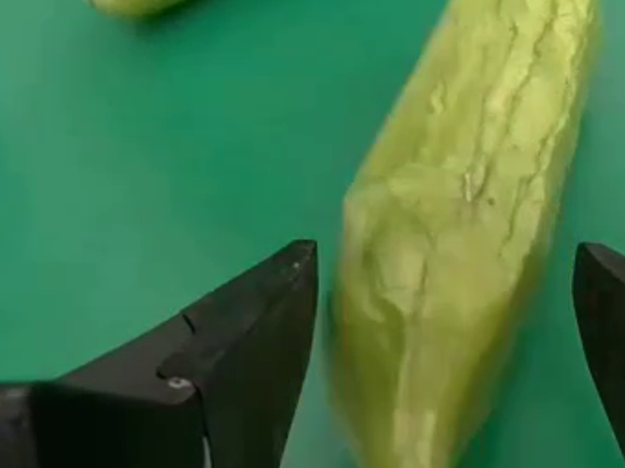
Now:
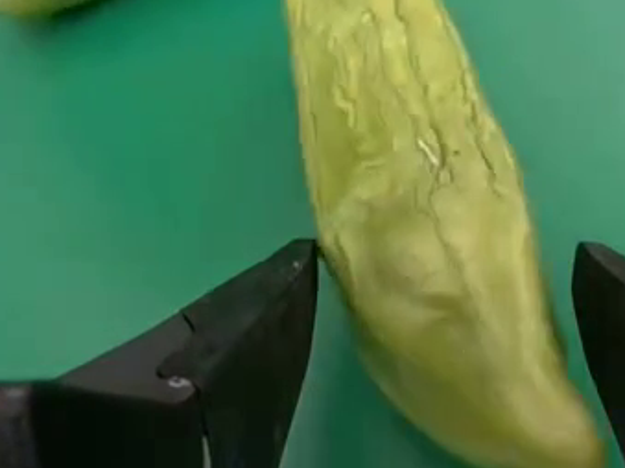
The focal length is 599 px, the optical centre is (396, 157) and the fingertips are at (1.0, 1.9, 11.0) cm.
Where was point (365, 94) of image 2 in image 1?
[458, 105]
